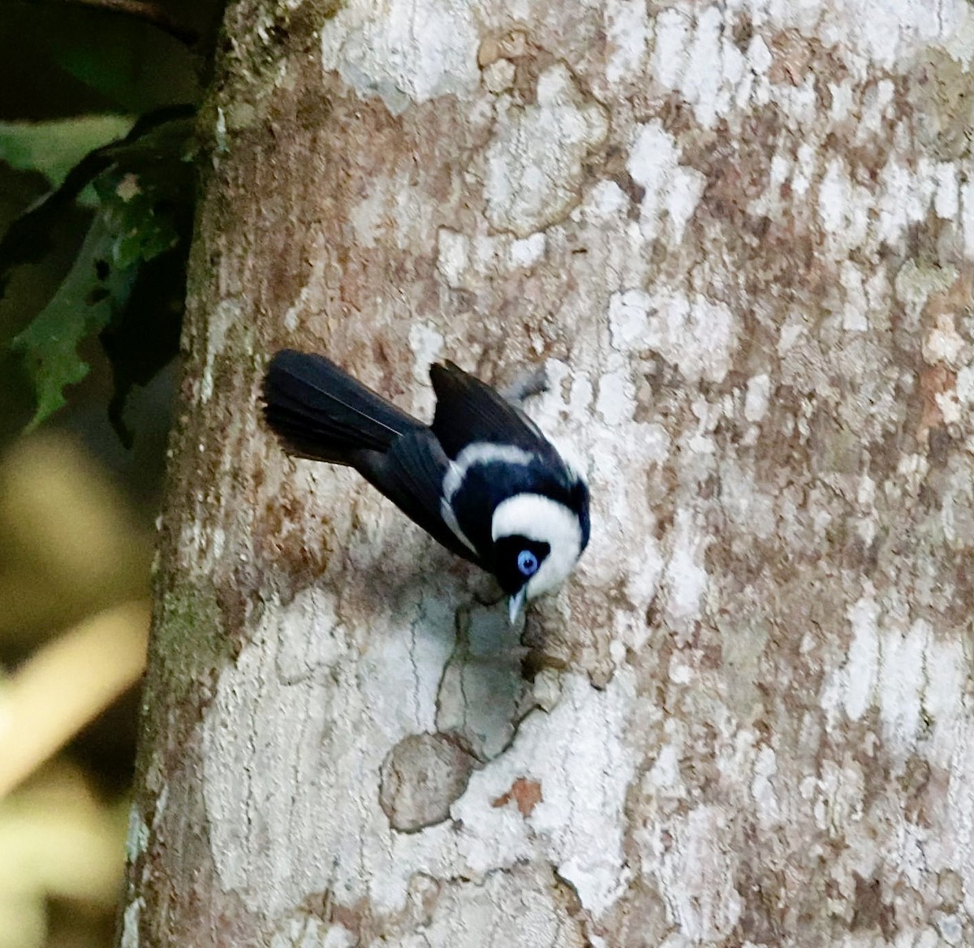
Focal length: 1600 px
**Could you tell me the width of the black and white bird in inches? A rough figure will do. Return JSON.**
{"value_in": 2}

